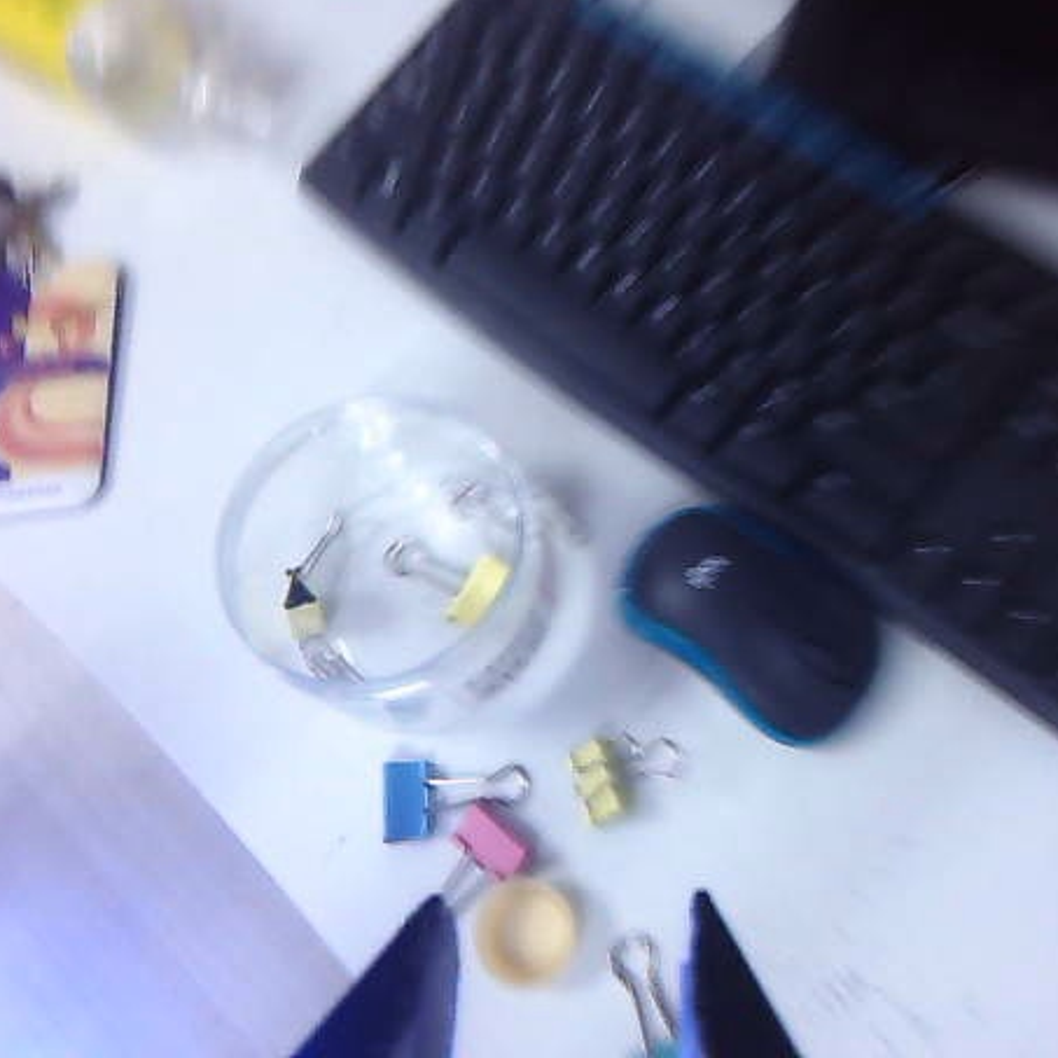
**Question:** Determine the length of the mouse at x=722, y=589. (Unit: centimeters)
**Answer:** Around 8.9 centimeters long.

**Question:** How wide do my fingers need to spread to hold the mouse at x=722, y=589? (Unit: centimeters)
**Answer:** About 5.6 centimeters.

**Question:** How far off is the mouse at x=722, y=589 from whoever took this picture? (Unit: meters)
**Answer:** The mouse at x=722, y=589 sits about 0.348 meters away.

